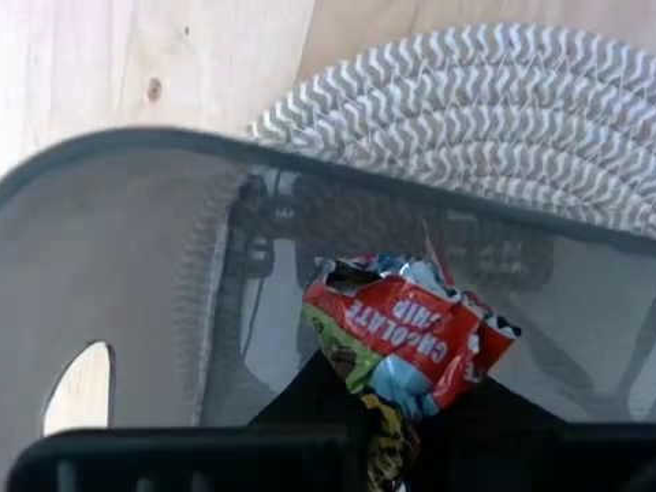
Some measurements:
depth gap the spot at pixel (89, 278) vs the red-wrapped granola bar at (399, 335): 6.4 cm
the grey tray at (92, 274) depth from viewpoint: 13.7 cm
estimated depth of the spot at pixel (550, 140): 11.4 cm
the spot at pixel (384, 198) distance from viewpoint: 12.5 cm
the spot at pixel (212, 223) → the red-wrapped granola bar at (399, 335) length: 7.5 cm
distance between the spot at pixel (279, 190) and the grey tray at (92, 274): 6.5 cm
